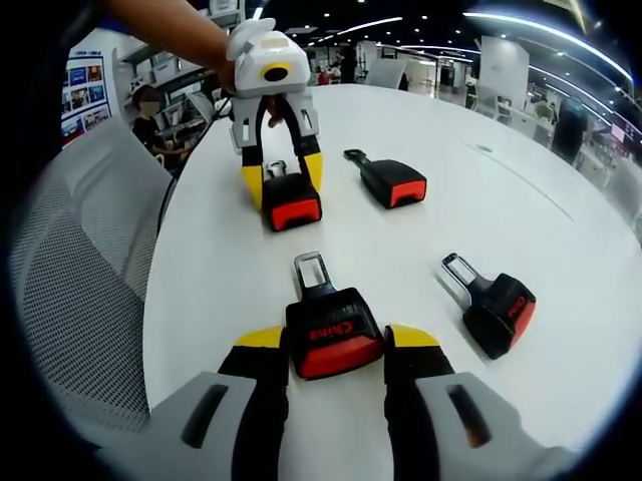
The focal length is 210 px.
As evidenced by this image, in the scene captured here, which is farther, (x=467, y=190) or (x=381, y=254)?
(x=467, y=190)

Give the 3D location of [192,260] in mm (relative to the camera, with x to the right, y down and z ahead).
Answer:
(-134, 24, 178)

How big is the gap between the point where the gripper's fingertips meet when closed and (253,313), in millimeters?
59

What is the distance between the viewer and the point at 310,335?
0.10 metres

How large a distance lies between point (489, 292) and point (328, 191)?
0.19 metres

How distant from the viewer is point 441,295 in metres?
0.14

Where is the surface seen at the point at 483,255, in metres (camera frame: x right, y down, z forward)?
(0.140, 0.017, 0.154)

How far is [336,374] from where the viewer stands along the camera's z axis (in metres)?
0.10

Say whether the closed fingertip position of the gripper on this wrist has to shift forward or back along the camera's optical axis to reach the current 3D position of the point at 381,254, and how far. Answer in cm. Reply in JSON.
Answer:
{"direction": "forward", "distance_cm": 4.2}

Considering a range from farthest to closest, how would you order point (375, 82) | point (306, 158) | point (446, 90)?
point (446, 90), point (375, 82), point (306, 158)

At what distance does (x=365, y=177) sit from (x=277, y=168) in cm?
12.7

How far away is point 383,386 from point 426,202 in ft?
0.61

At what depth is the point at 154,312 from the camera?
134 millimetres

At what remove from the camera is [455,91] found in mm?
3476

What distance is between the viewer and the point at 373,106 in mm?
629

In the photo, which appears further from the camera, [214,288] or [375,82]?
[375,82]

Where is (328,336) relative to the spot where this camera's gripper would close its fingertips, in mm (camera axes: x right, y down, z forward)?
(-4, -10, -24)

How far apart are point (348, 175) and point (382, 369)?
0.727 feet

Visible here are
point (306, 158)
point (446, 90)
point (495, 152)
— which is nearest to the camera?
point (306, 158)

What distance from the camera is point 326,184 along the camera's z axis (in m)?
0.25

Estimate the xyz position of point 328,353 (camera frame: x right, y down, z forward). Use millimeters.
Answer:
(0, 59, 95)

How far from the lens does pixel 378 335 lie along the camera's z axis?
0.10 metres

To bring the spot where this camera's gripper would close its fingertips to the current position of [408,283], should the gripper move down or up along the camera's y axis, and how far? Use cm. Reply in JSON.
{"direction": "up", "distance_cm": 2.7}

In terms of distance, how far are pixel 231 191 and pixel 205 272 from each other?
13.5 centimetres

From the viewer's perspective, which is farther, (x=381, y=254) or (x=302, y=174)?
(x=302, y=174)

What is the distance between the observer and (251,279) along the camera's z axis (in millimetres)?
159

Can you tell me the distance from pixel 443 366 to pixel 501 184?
311 millimetres
